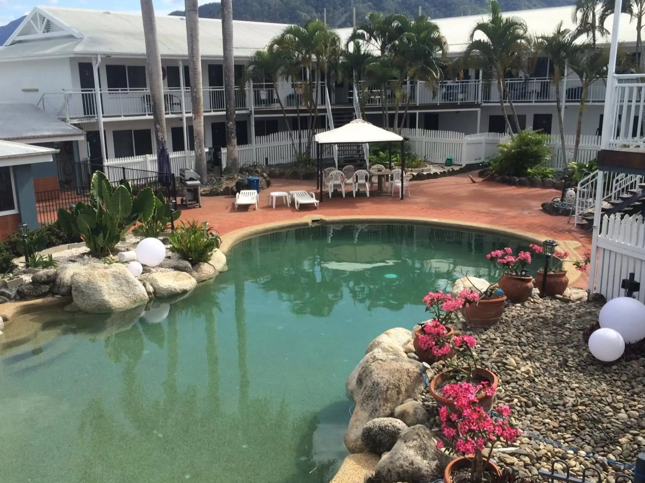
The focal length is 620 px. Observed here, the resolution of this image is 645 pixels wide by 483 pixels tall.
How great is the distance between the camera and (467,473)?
5.34 meters

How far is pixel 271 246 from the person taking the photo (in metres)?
16.0

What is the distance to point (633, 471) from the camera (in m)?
4.02

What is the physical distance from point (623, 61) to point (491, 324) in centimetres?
1611

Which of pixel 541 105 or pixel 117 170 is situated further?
pixel 541 105

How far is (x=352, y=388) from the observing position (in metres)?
8.01

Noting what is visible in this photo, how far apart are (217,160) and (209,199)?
209 inches

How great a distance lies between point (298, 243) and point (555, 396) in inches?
402

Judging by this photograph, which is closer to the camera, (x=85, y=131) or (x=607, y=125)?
(x=607, y=125)

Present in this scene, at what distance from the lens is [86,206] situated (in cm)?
1300

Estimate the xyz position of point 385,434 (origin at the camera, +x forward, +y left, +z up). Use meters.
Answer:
(6.27, -0.64, -1.95)

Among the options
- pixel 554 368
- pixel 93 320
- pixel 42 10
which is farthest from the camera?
pixel 42 10

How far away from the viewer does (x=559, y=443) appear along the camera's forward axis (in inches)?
230

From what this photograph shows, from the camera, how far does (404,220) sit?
17.4 meters

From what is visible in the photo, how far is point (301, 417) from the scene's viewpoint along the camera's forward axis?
766 cm

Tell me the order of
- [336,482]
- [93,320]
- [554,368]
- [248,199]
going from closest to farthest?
[336,482]
[554,368]
[93,320]
[248,199]

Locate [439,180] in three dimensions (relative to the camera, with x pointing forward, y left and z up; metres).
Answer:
(24.01, -4.50, 2.35)

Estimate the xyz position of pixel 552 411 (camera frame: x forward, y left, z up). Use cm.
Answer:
(642, -237, -175)

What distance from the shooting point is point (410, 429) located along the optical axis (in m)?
5.95

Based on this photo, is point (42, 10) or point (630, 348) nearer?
point (630, 348)

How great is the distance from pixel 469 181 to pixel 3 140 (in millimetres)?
15858

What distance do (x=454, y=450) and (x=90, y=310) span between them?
26.4ft

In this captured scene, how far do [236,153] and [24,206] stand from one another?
10579 millimetres
